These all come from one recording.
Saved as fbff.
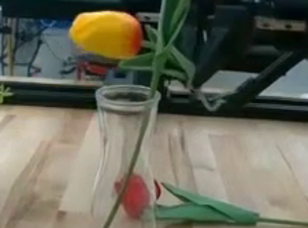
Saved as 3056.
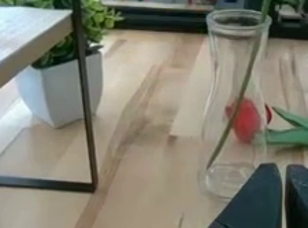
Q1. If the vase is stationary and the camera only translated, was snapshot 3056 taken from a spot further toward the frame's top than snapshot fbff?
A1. no

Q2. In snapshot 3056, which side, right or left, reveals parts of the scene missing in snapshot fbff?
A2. left

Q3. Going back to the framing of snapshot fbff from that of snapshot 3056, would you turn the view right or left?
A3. right

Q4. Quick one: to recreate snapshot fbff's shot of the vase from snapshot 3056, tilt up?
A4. yes

